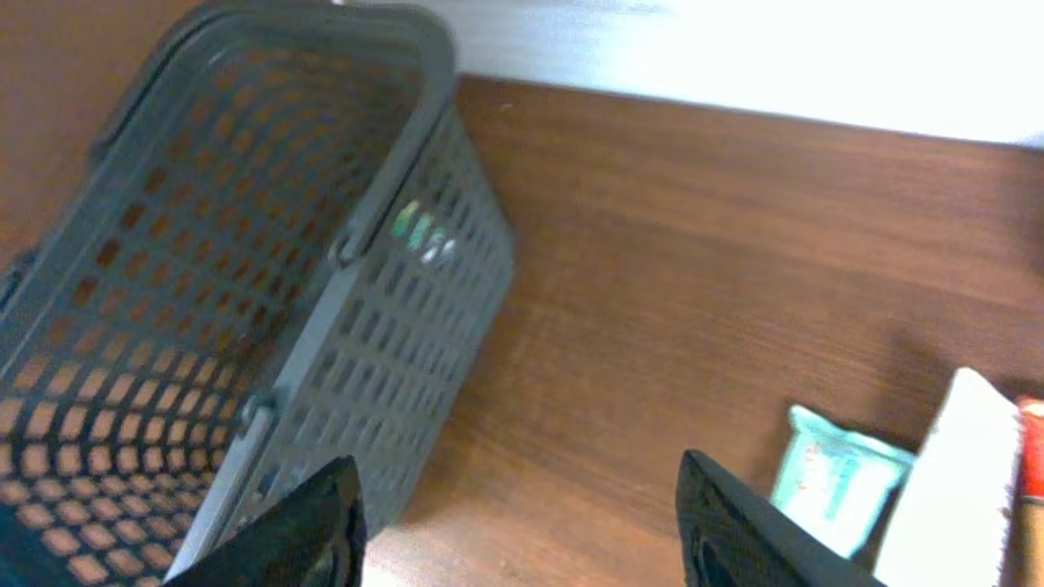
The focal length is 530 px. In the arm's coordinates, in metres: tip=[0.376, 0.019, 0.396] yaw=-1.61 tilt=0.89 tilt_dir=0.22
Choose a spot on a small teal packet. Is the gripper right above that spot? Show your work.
Small teal packet: at (842, 470)
Spot straight below the gripper: (665, 507)
Gap right in the picture ≈ 0.134 m
Gap up in the picture ≈ 0.024 m
Picture right, in the arm's axes = (cos(yaw), sin(yaw)) = (cos(-1.61), sin(-1.61)) = (-0.039, -0.999)
Picture up, in the arm's axes = (-sin(yaw), cos(yaw)) = (0.999, -0.039)
Move = gap right × picture right + gap up × picture up = 0.134 × (-0.039, -0.999) + 0.024 × (0.999, -0.039) = (0.019, -0.135) m
Target = tip + move = (0.376, 0.019) + (0.019, -0.135) = (0.395, -0.116) m
Length of the move = √(0.019² + (-0.135)²) = 0.136 m
Lined up (within 0.02 m)? 0.136 ≥ 0.02, so no
